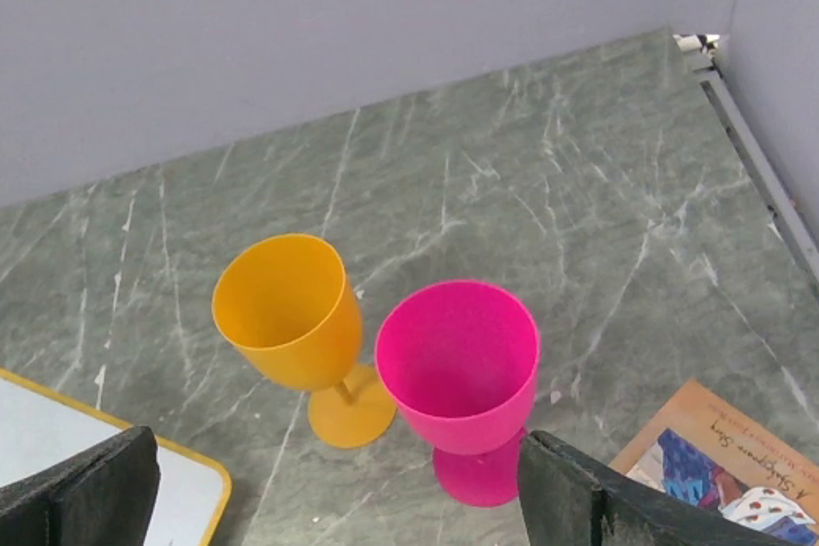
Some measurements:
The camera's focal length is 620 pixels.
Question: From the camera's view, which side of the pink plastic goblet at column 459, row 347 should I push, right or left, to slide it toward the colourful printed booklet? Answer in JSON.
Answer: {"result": "left"}

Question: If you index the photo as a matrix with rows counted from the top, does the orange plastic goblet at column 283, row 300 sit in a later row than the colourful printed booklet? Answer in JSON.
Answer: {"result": "no"}

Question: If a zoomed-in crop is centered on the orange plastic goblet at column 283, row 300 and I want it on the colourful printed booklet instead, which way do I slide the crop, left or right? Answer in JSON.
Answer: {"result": "right"}

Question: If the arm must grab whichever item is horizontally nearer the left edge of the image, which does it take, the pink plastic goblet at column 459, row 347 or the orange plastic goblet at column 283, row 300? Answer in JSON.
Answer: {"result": "the orange plastic goblet"}

